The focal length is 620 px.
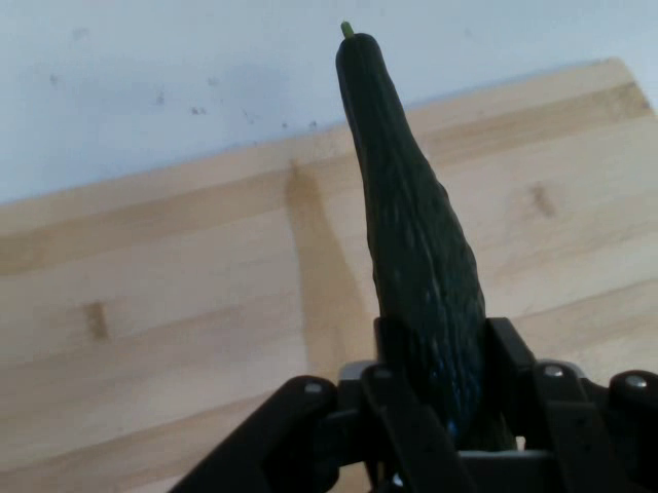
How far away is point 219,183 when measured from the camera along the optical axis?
0.352 meters

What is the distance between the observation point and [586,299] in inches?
13.02

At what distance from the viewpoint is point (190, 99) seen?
15.57 inches

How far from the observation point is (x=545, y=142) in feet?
1.217

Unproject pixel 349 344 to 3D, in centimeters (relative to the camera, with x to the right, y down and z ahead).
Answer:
(1.0, 5.0, 31.6)

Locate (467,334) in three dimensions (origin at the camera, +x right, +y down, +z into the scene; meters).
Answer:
(0.036, 0.023, 0.165)

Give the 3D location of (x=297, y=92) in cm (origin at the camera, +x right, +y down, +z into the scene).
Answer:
(-2.0, -9.9, 40.0)

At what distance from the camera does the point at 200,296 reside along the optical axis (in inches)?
12.73

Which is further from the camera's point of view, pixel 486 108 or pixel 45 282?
pixel 486 108

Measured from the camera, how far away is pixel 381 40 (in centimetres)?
42.0

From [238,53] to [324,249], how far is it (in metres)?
0.159

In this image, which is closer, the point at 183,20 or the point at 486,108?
the point at 486,108

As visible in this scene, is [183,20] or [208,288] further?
[183,20]

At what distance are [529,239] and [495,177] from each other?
4.2cm

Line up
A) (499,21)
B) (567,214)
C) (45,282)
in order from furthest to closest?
(499,21), (567,214), (45,282)

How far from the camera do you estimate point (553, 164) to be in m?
0.365

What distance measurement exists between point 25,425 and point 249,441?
0.227 metres

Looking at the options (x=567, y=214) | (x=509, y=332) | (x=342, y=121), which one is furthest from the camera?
(x=342, y=121)

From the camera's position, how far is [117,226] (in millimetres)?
338

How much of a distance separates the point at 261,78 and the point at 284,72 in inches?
0.61

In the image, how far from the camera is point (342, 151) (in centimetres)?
36.4

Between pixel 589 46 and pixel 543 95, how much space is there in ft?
0.230

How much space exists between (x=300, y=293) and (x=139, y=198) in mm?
105
